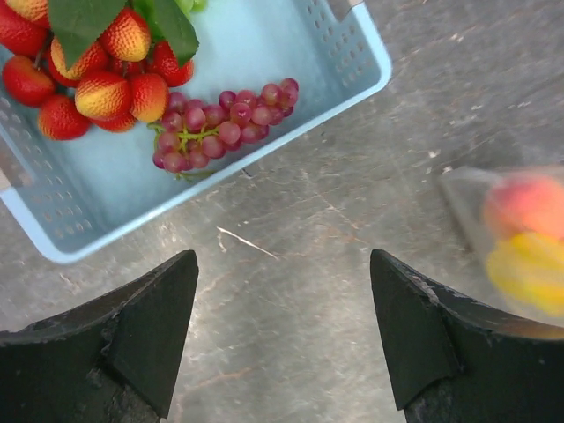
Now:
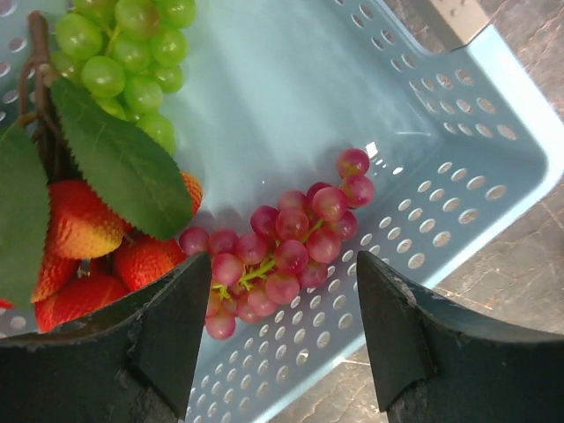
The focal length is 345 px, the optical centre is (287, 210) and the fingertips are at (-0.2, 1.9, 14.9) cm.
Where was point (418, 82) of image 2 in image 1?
[332, 48]
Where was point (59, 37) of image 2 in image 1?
out of view
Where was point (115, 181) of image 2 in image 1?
[167, 18]
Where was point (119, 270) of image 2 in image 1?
[131, 79]
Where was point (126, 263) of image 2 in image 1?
[137, 79]
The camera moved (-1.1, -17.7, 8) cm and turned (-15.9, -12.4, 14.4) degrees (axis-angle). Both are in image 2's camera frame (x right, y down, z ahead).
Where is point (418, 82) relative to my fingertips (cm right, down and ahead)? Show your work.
In image 1: (332, 48)
Lens distortion: small
With the camera's turn undone = (332, 48) rotated by (15.9, 12.4, -14.4) degrees = (361, -121)
Parallax in y = -121 − 82 = -203 px
Pixels from centre = -121 − 210 = -331 px
Depth = (focal length × move down − pixels from centre × move ahead) / parallax = (345 × (-17.7) − (-331) × 8) / (-203) = (-6106.5 − (-2648)) / (-203) = -3458.5 / (-203) = 17.0 cm
Right of the camera = (x − centre x) × depth / focal length = (418 − 287) × 17.0 / 345 = 6.5 cm
Down from the camera = (y − centre y) × depth / focal length = (82 − 210) × 17.0 / 345 = -6.3 cm
Offset = (right, down, depth) − fingertips = (6.5, -6.3, 17.0) − (-0.2, 1.9, 14.9) = (6.7, -8.2, 2.1) cm
Would closing now pinch that exact spot? no
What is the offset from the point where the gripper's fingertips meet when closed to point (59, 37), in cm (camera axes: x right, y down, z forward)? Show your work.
In image 1: out of view, so can't triangulate
Depth by eye ≈ 15.1 cm
Right of the camera ≈ -10.1 cm
Down from the camera ≈ -7.7 cm
Offset = (right, down, depth) − fingertips = (-10.1, -7.7, 15.1) − (-0.2, 1.9, 14.9) = (-9.9, -9.6, 0.2) cm
Would closing now pinch that exact spot? no
